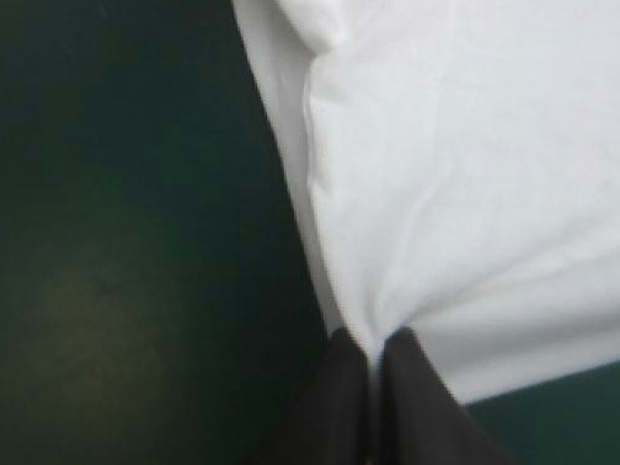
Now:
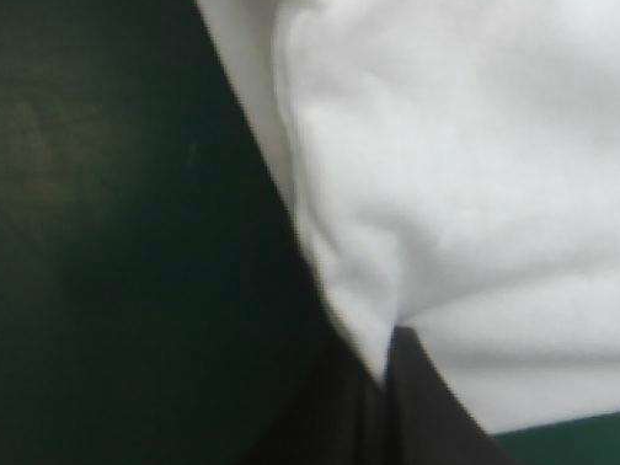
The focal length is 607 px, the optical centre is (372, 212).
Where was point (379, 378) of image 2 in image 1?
on the gripper
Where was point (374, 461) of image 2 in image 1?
on the gripper
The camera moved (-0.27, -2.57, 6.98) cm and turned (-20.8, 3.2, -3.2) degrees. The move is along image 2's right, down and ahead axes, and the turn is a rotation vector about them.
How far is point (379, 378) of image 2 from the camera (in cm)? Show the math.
Match in image 1: it moves with the camera, so can't triangulate
Depth by eye ≈ 10.3 cm
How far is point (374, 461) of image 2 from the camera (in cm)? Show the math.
Match in image 1: it moves with the camera, so can't triangulate
Depth by eye ≈ 11.4 cm
